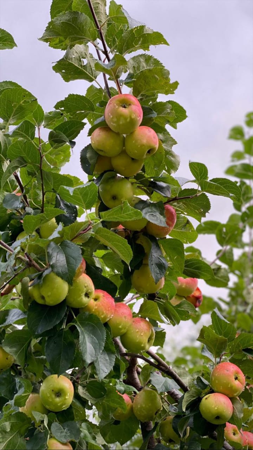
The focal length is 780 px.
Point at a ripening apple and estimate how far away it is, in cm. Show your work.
Location: (123, 113)
Opposite edges: (123, 93), (123, 134)
Size in pixels = 134 − 93 = 41 px
Real size ≈ 6.6 cm
Depth = focal length × real size ÷ size in pixels = 780 × 6.6 ÷ 41 = 125.6 cm
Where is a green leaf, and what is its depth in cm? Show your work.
Location: (69, 30)
Opposite edges: (39, 38), (94, 25)
Size in pixels = √((94 − 39)² + (38 − 25)²) = 57 px
Real size ≈ 9.7 cm
Depth = focal length × real size ÷ size in pixels = 780 × 9.7 ÷ 57 = 132.7 cm
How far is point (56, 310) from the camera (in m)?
1.198
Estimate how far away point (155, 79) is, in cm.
134.4
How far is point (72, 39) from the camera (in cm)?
134.9
